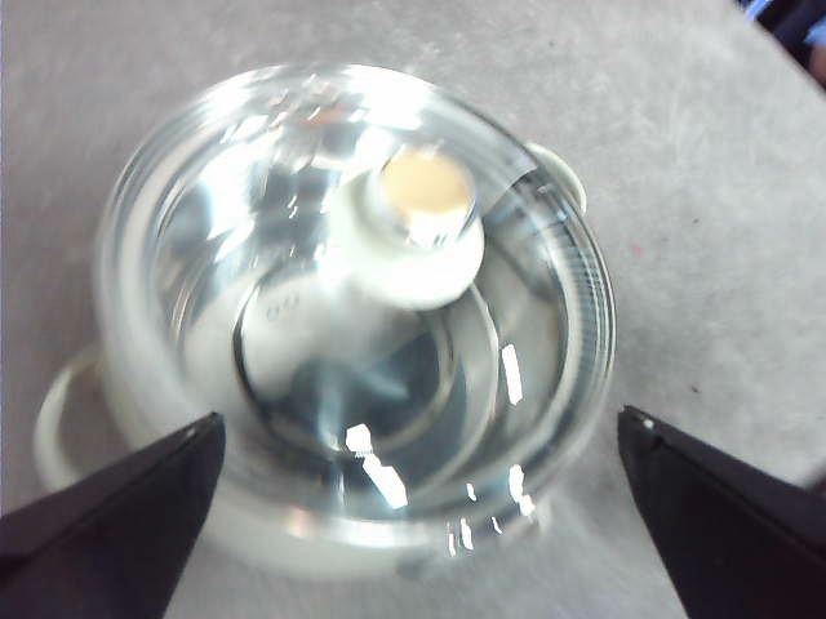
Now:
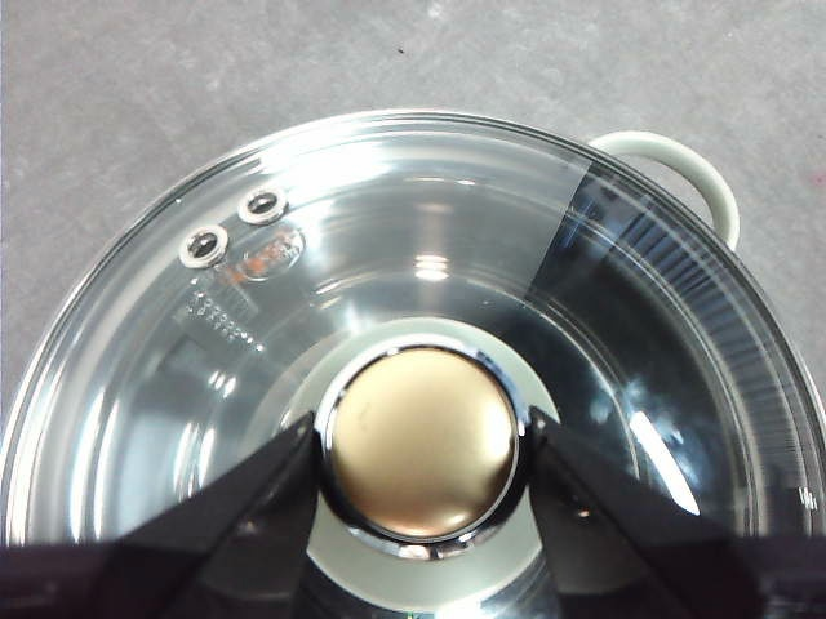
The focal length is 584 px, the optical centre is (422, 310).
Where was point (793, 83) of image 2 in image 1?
[632, 188]
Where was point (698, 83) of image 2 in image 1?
[573, 170]
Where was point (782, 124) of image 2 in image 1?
[621, 210]
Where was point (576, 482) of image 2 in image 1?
on the gripper
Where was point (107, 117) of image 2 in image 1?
[138, 53]
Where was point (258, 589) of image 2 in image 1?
on the gripper
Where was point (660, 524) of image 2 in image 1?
on the gripper
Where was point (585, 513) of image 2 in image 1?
on the gripper
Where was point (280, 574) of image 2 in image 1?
on the gripper
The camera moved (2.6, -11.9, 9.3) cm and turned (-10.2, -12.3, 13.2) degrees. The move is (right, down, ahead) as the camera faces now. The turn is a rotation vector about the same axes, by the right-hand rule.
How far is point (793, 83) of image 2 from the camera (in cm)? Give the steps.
In image 1: (632, 188)
Lens distortion: small
With the camera's turn undone = (632, 188) rotated by (10.2, 12.3, -13.2) degrees = (753, -16)
Parallax in y = -16 − 83 = -99 px
Pixels from centre = -16 − 310 = -326 px
Depth = (focal length × move down − pixels from centre × move ahead) / parallax = (584 × (-11.9) − (-326) × 9.3) / (-99) = (-6949.6 − (-3031.8)) / (-99) = -3917.8 / (-99) = 39.6 cm
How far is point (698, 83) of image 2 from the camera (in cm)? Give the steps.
In image 1: (573, 170)
Lens distortion: small
With the camera's turn undone = (573, 170) rotated by (10.2, 12.3, -13.2) degrees = (676, -15)
Parallax in y = -15 − 83 = -98 px
Pixels from centre = -15 − 310 = -325 px
Depth = (focal length × move down − pixels from centre × move ahead) / parallax = (584 × (-11.9) − (-325) × 9.3) / (-98) = (-6949.6 − (-3022.5)) / (-98) = -3927.1 / (-98) = 40.1 cm
